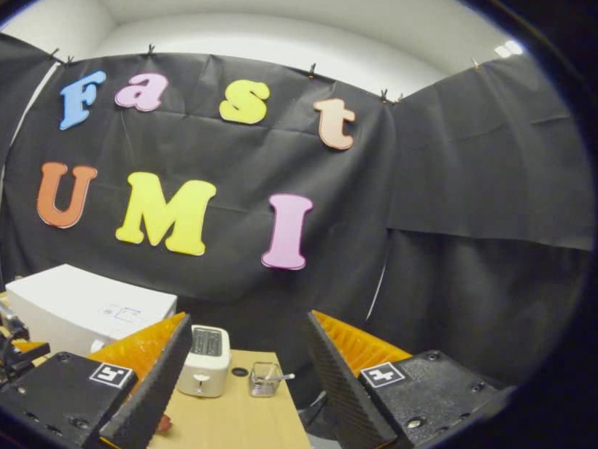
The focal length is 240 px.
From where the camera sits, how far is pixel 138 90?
2.179 feet

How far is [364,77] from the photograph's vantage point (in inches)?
39.27

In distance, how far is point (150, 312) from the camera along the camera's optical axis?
1.422ft

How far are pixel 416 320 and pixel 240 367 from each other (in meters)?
0.61

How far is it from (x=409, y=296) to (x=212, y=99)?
3.780ft

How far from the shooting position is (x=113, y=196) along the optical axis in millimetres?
666

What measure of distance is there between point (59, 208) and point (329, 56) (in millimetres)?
1583

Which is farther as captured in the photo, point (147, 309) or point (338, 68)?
point (338, 68)

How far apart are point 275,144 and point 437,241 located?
0.72 m

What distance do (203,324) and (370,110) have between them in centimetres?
132.3

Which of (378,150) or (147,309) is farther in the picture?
(378,150)

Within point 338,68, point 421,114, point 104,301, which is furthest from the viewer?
point 338,68

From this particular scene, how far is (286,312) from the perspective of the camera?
870mm

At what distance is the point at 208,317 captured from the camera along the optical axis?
787mm

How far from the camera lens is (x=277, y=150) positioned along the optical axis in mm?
876

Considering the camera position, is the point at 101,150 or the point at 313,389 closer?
the point at 101,150

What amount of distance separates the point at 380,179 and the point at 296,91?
580 mm

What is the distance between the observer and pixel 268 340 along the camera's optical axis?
0.85 metres

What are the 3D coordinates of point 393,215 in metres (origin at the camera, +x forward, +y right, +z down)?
(0.923, 0.401, -0.040)

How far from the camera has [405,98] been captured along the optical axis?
0.89 m

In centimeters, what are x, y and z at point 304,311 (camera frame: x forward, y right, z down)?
(88.7, 3.7, 39.5)

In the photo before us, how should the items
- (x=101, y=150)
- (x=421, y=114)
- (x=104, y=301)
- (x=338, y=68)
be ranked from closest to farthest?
(x=104, y=301), (x=101, y=150), (x=421, y=114), (x=338, y=68)

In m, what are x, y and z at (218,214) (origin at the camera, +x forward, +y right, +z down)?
(0.824, -0.297, -0.044)
